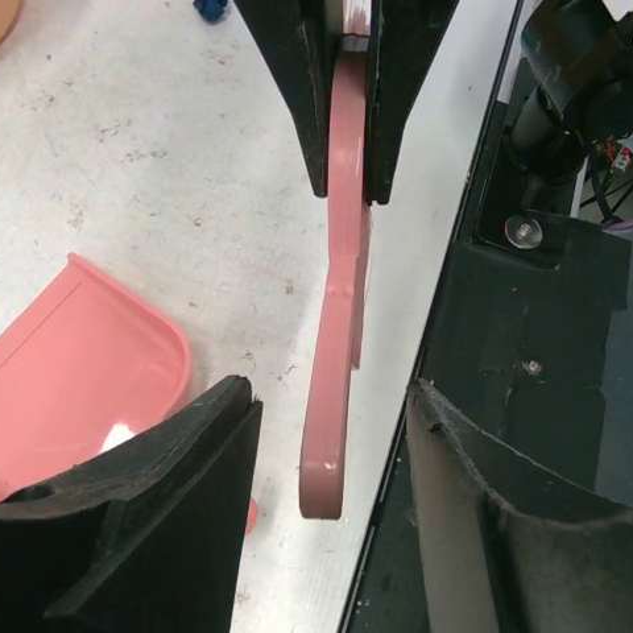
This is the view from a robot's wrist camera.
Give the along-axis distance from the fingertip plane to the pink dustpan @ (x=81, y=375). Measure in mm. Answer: 116 millimeters
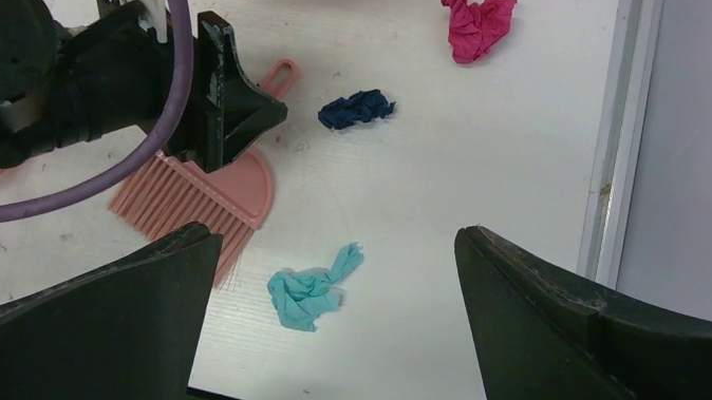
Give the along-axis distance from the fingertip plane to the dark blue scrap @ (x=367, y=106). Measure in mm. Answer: 201 millimeters
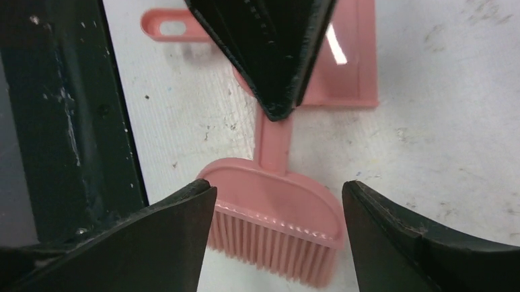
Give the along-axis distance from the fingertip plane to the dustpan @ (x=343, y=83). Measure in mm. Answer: 134 millimeters
